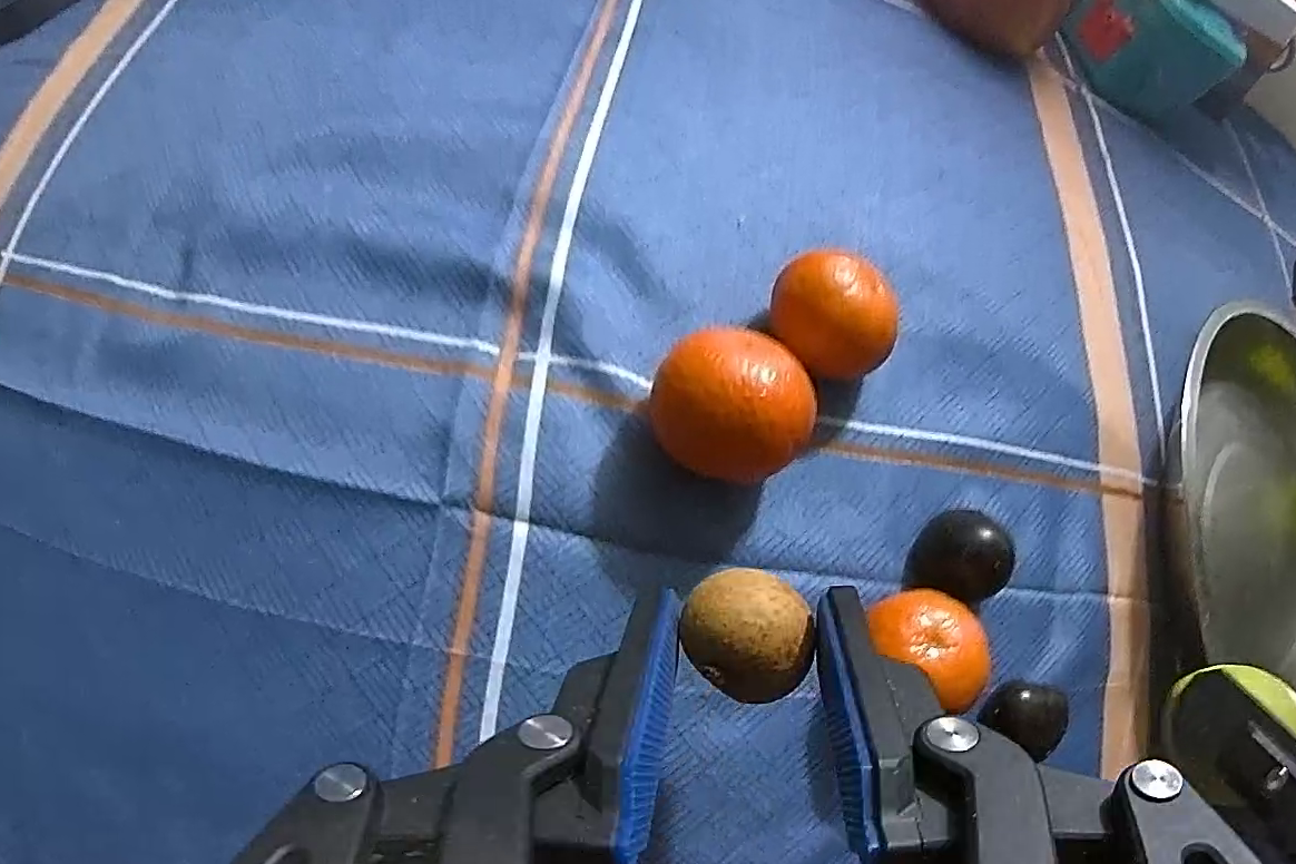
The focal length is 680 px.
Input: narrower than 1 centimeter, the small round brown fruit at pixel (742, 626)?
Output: no
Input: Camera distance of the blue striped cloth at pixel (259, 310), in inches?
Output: approx. 6.0 inches
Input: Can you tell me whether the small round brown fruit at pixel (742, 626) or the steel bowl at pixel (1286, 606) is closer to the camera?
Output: the small round brown fruit
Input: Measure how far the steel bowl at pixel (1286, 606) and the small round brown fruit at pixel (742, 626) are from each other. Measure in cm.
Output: approx. 30.9 centimeters
